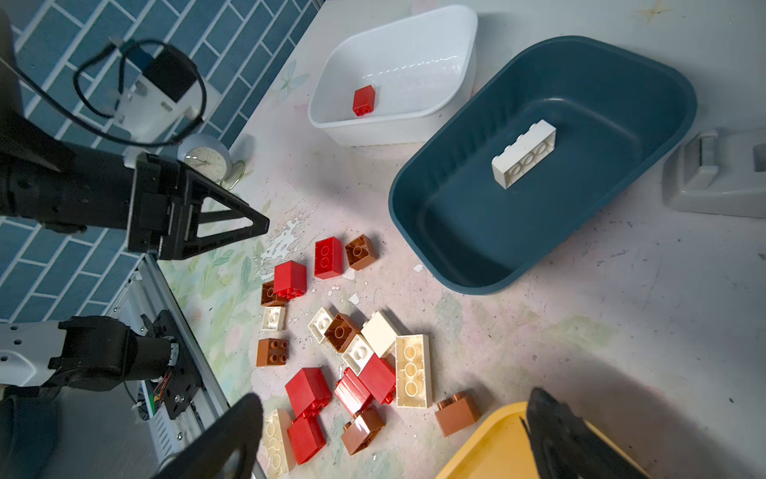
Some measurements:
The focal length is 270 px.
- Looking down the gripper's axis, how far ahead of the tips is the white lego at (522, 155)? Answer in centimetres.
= 22.5
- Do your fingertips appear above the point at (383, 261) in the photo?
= no
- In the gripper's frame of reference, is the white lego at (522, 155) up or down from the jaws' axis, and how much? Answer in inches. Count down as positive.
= -1.7
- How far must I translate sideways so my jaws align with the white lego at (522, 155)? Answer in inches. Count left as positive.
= -5.5
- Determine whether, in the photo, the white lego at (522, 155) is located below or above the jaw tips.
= above
